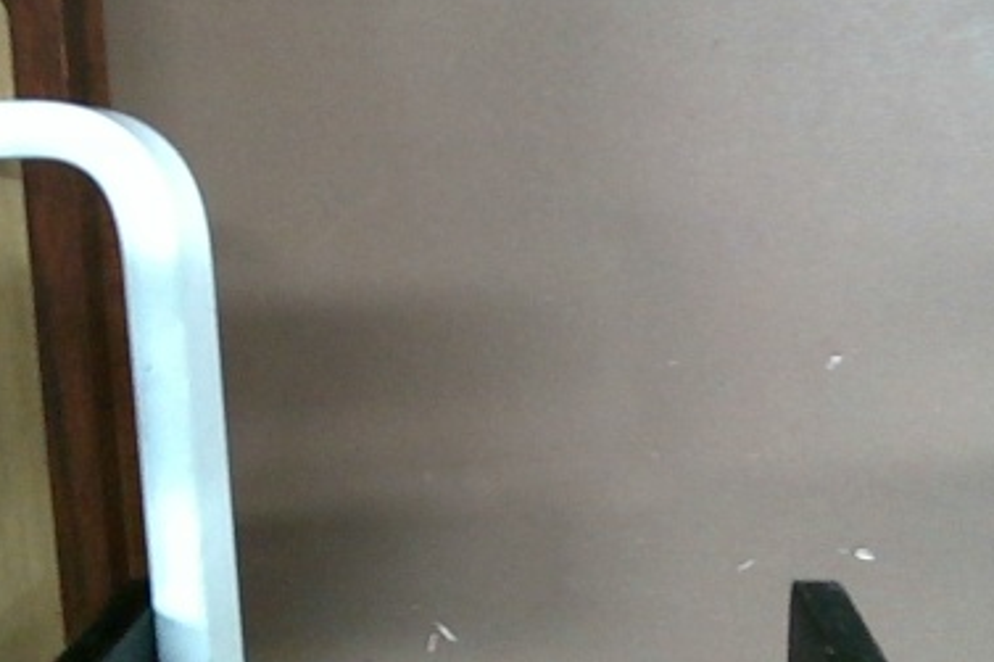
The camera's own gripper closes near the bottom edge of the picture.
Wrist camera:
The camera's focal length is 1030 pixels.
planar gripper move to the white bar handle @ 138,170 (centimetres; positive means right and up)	-5, +8
